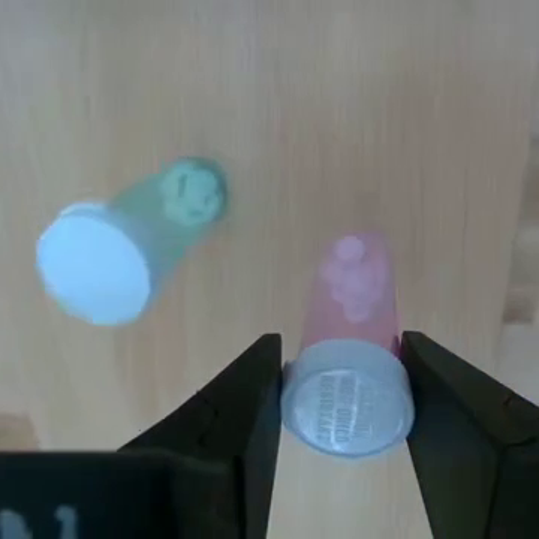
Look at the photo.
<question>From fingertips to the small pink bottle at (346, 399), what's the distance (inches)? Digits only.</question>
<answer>0.9</answer>
